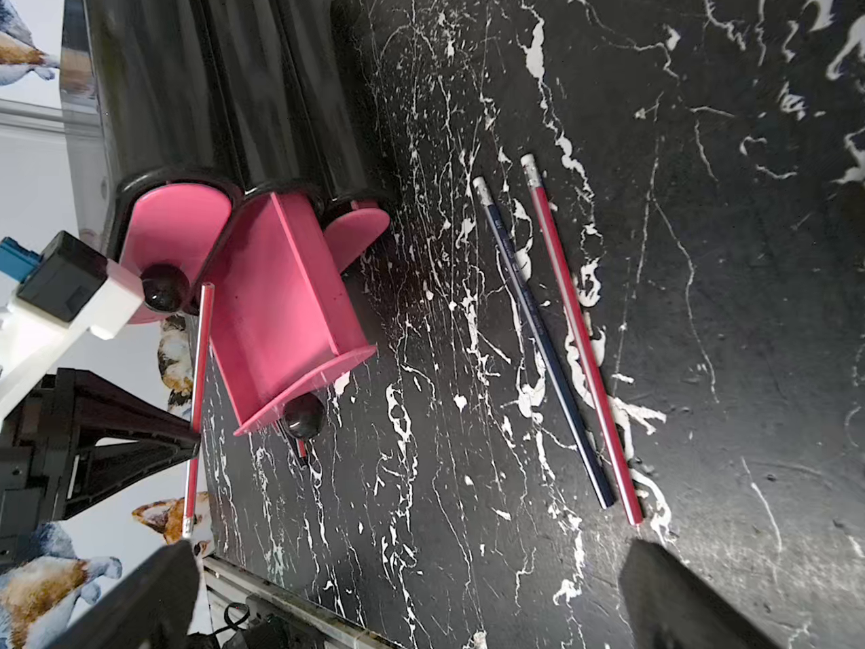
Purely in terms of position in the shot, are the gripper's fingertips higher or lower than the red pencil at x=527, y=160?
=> lower
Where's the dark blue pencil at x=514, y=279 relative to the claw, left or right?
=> right
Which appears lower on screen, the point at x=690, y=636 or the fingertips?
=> the point at x=690, y=636
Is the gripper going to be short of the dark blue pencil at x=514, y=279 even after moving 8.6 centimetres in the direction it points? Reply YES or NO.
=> YES
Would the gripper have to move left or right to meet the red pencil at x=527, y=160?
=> right
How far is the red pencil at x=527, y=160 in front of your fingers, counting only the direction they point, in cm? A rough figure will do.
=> 20
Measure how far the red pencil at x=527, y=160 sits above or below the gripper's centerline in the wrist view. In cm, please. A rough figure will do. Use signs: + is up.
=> 4
